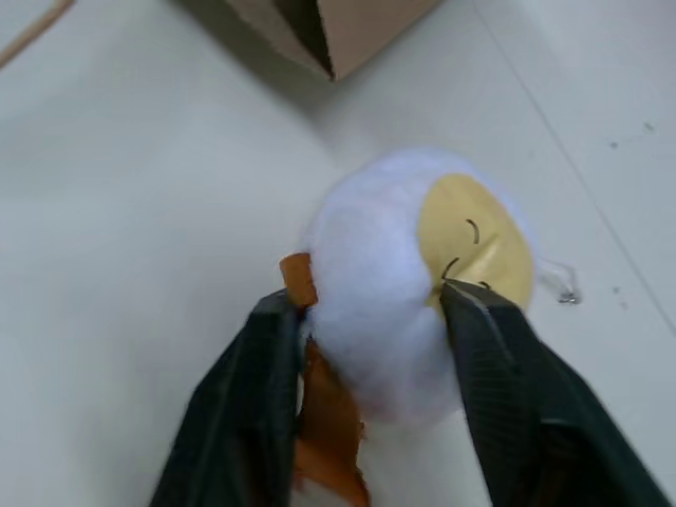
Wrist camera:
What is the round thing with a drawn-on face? A plush toy.
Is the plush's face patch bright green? No, it's pale yellow.
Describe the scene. Two dark gripper fingers are around a round white plush with a yellow face patch, on a white surface. Some orange-brown material is by the left finger. Part of a brown cardboard object is at the top, and a thin tan stick-like object is in the upper left corner.
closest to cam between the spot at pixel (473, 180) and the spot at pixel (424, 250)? The spot at pixel (424, 250).
